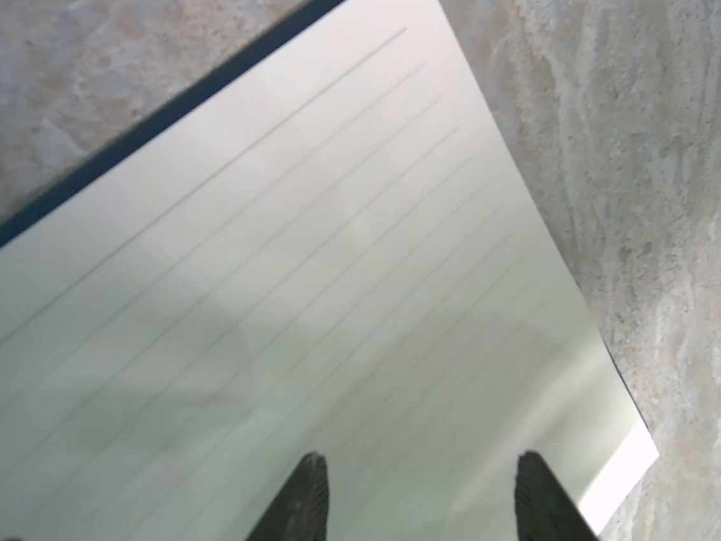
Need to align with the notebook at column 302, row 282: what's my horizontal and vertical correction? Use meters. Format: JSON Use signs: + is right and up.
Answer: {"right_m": -0.031, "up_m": 0.023}
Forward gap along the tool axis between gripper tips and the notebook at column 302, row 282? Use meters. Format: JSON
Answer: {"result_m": 0.033}
